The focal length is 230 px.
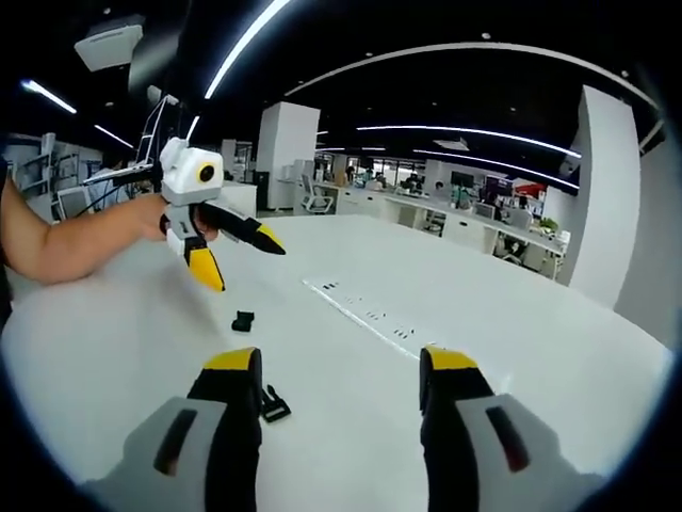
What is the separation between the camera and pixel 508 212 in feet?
9.947

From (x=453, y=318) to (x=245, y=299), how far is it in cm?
27.8

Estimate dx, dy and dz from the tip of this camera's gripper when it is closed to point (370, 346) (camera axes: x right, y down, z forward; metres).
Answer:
(0.020, 0.038, 0.088)

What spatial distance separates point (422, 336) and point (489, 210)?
391.5cm

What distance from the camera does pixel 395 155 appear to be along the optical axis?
4.746 m

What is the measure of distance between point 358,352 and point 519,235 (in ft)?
7.738

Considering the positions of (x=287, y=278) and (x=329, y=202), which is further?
(x=329, y=202)

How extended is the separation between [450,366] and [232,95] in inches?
215.01

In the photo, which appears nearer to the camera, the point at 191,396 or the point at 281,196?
the point at 191,396

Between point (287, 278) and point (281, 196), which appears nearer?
point (287, 278)

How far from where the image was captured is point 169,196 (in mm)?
219

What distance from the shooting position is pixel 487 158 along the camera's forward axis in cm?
422.2

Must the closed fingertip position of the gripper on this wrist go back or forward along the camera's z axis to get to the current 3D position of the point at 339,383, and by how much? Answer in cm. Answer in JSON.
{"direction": "forward", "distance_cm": 3.8}

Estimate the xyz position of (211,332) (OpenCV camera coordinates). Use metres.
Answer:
(-0.133, 0.080, 0.196)

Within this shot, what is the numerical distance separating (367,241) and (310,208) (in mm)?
2818

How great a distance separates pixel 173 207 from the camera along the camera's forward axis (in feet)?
0.732

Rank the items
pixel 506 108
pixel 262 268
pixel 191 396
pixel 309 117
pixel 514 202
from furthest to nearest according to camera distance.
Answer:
1. pixel 309 117
2. pixel 514 202
3. pixel 506 108
4. pixel 262 268
5. pixel 191 396

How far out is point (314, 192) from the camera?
3321 mm

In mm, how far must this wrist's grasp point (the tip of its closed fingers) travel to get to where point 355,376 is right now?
69

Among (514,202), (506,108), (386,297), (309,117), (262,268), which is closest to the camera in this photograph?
(386,297)

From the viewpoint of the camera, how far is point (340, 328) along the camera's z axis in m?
0.239

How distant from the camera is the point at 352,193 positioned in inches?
113.20

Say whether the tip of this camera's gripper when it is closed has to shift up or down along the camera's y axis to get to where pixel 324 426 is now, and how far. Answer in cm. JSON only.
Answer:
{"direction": "down", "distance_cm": 6.5}

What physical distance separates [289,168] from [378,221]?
3.898 meters

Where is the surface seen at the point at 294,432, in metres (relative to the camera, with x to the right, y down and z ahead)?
(-0.031, 0.121, 0.116)

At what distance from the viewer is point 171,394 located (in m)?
0.113

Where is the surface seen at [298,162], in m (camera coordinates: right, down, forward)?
(-0.752, -1.695, 3.858)
